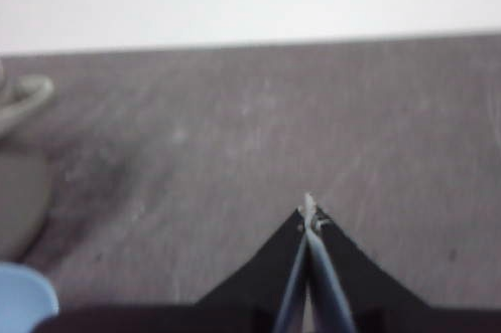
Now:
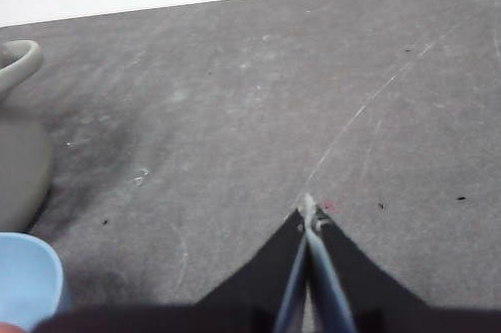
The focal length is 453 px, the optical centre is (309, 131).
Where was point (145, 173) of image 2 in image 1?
[142, 209]
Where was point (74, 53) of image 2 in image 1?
[79, 86]
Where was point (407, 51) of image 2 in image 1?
[404, 107]
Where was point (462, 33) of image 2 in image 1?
[457, 94]
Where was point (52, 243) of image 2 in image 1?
[46, 275]
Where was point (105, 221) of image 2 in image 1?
[99, 255]
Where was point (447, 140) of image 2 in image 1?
[440, 196]
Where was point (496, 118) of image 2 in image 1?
[488, 178]
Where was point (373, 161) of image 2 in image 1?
[368, 212]
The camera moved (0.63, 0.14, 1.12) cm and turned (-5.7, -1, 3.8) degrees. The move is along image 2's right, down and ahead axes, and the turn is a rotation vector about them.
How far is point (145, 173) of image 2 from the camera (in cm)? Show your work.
Match in image 1: (142, 209)
Lens distortion: small
Without the rotation = (142, 209) rotated by (5.7, 1, -3.8) degrees = (157, 173)
Shift in x = 157 - 145 = 12 px
Pixels from centre = 157 - 309 = -152 px
Depth = (focal length * move right - pixels from centre * move ahead) / shift = (453 * 0.63 - (-152) * 1.12) / 12 = (285.39 - (-170.24)) / 12 = 455.63 / 12 = 38.0 cm
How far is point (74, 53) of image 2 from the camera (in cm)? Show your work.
Match in image 1: (79, 86)
Lens distortion: small
Without the rotation = (79, 86) rotated by (5.7, 1, -3.8) degrees = (82, 56)
Shift in x = 82 - 74 = 8 px, too small to triangulate
Depth by eye ≈ 62.5 cm
